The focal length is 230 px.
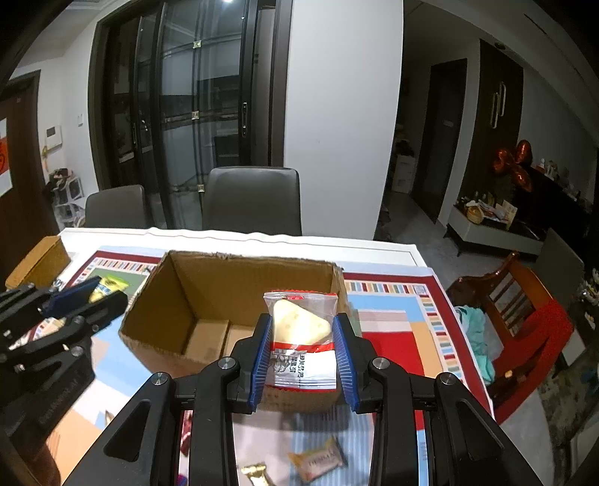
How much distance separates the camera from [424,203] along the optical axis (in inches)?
108.93

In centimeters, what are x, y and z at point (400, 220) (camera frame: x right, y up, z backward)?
(111.8, 42.9, -245.4)

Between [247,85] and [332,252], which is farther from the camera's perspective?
[247,85]

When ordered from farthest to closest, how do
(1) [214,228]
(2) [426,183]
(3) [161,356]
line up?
(2) [426,183], (1) [214,228], (3) [161,356]

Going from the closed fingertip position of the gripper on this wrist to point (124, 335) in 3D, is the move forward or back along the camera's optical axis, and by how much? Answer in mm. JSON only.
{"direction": "forward", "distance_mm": 40}

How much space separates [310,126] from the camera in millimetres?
1074

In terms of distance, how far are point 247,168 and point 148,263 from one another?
1.719 ft

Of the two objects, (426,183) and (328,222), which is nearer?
(328,222)

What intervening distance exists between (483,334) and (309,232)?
3.752 ft

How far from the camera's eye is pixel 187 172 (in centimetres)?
136.9

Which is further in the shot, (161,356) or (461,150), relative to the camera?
(461,150)

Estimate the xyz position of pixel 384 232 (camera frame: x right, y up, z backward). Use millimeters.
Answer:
(784, 242, -2114)

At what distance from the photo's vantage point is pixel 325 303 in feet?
0.437

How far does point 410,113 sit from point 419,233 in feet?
6.849

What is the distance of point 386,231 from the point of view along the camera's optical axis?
7.060 ft

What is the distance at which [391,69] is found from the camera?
0.838 meters

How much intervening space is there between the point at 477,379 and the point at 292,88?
132.2 cm

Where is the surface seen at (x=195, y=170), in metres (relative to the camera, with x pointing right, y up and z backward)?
(-0.726, 0.589, -1.360)

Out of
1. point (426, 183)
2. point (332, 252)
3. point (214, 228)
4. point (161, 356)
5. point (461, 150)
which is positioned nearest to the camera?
point (161, 356)

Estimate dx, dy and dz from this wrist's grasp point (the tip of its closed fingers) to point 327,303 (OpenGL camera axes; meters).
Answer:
(0.013, 0.010, -0.004)

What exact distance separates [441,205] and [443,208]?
0.204 feet

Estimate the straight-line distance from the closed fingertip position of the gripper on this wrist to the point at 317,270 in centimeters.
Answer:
15.7

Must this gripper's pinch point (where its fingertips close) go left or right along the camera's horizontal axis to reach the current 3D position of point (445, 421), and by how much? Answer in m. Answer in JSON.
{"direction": "right", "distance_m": 0.043}

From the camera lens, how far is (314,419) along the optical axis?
250 mm

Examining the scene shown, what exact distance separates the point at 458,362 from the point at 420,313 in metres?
0.132

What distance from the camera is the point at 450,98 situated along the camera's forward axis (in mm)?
1842

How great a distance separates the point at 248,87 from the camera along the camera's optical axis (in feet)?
3.337
